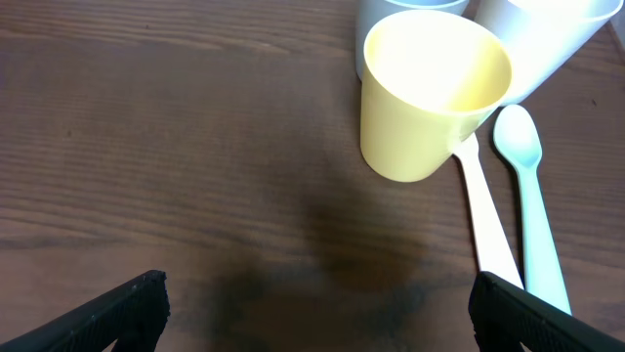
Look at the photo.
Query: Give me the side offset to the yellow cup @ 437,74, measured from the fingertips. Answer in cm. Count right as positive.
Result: +7.9
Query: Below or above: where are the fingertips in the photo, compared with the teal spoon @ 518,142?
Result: below
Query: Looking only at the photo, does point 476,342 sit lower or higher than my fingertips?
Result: lower
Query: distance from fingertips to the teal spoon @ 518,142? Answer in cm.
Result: 20.8
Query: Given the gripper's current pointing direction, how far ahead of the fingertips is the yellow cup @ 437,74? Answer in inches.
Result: 5.5
